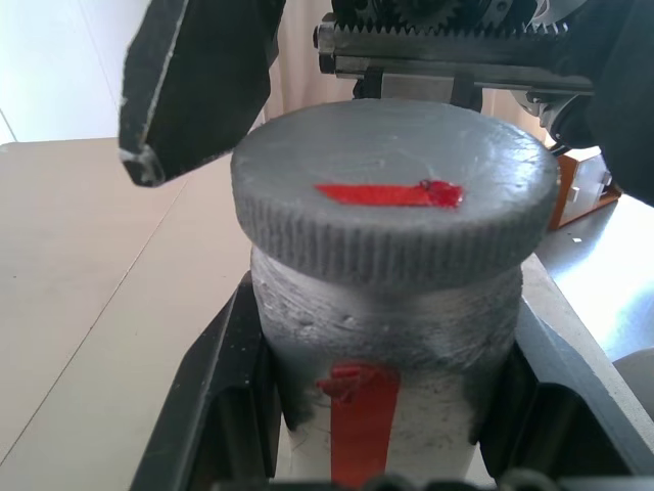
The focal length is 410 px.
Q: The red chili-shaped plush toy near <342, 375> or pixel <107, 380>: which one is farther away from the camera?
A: No red chili-shaped plush toy in this image
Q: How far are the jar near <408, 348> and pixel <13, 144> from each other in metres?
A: 0.98
